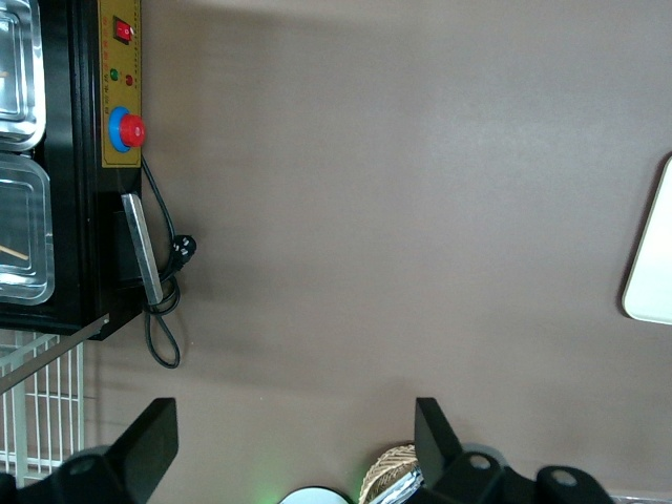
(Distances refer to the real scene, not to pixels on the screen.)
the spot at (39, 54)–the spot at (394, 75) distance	41.5 cm
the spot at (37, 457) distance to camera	71.4 cm
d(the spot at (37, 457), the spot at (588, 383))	94.3 cm
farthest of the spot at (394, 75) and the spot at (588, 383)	the spot at (588, 383)
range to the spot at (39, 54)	43.4 cm
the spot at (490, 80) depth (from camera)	55.0 cm
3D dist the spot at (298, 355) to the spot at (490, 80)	49.2 cm
